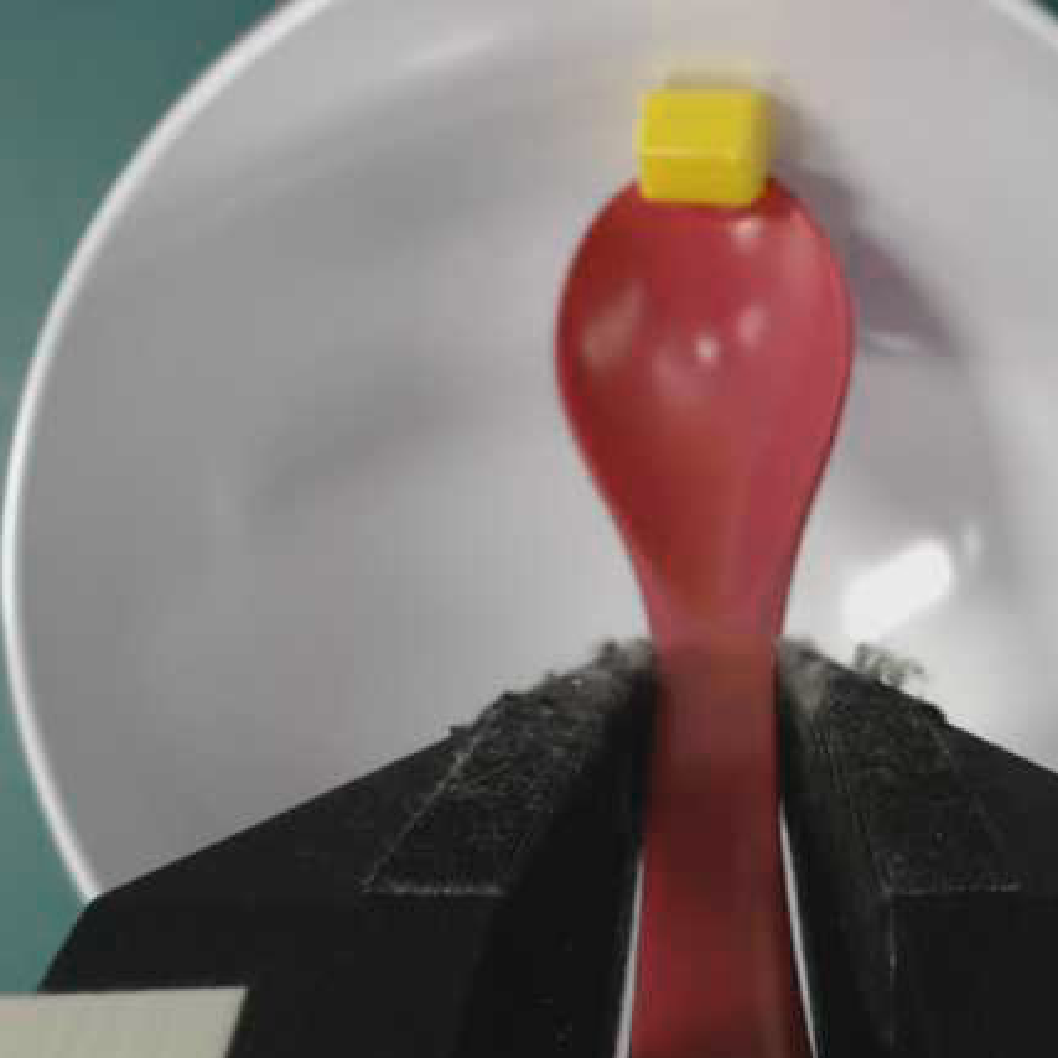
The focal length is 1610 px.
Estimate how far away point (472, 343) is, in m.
0.222
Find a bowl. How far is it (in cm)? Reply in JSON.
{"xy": [278, 496], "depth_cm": 21.4}
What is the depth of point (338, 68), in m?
0.187
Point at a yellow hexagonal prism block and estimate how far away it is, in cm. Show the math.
Pixel: (702, 144)
Endpoints: (635, 146), (769, 146)
Apparent size = 769 - 635 = 134 px
Actual size: about 1.6 cm
Distance from the camera = focal length * actual size / apparent size = 1610 * 1.6 / 134 = 19.2 cm
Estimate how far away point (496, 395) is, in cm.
22.6
